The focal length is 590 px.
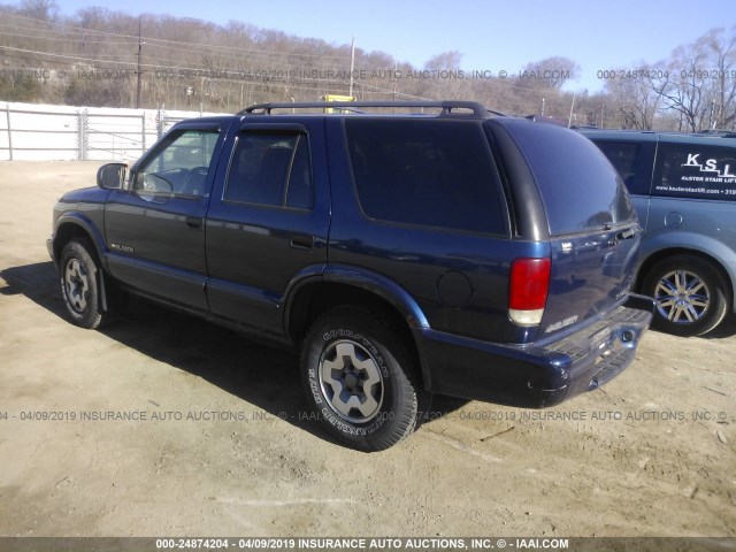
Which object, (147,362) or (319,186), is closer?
(319,186)

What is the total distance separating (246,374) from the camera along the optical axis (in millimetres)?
4516

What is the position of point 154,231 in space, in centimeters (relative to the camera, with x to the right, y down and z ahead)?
(-159, -33, 440)

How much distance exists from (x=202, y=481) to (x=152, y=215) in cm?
212

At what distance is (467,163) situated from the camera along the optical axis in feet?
9.61

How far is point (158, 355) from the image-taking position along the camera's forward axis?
4766mm

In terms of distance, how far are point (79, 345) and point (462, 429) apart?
3.22 metres

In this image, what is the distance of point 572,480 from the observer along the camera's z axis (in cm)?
326

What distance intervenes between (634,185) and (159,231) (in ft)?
14.4

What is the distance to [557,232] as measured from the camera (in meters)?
2.88

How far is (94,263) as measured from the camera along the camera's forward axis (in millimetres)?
5066

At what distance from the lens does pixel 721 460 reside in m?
3.50

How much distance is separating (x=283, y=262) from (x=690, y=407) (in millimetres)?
3036

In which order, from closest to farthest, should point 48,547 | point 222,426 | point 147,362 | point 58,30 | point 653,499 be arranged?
point 48,547, point 653,499, point 222,426, point 147,362, point 58,30

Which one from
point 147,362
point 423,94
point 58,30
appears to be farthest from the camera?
point 58,30

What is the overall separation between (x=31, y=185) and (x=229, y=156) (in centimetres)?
1310

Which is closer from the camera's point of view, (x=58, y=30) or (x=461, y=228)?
(x=461, y=228)

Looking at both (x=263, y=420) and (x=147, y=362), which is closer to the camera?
(x=263, y=420)

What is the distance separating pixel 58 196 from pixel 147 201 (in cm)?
1039

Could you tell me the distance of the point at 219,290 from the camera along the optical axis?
3984 millimetres

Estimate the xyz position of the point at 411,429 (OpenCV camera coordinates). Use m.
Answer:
(0.24, 0.86, 3.30)

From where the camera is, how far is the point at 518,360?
2.77 meters

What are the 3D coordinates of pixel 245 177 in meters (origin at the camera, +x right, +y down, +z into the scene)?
(-0.81, -0.65, 3.90)
